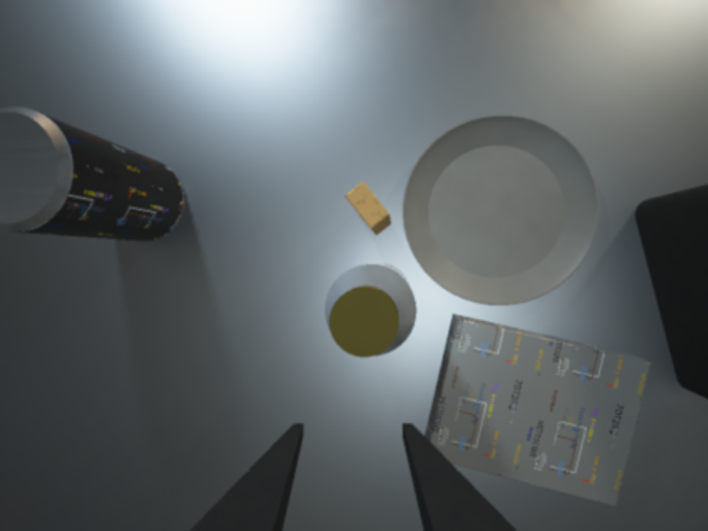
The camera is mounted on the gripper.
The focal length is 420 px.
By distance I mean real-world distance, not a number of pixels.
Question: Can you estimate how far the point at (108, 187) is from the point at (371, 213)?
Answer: ~155 millimeters

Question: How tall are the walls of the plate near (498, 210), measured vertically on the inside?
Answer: ~9 millimeters

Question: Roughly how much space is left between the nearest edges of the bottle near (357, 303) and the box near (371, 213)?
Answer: ~21 millimeters

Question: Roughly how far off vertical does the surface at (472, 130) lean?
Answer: ~62°

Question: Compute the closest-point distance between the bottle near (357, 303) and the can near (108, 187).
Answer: ~144 millimeters

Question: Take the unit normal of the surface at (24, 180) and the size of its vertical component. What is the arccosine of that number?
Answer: ~0°

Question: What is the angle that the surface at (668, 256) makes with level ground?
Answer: ~90°

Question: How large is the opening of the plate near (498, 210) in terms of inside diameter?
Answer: ~134 millimeters

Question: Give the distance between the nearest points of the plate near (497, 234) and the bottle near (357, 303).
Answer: ~13 millimeters

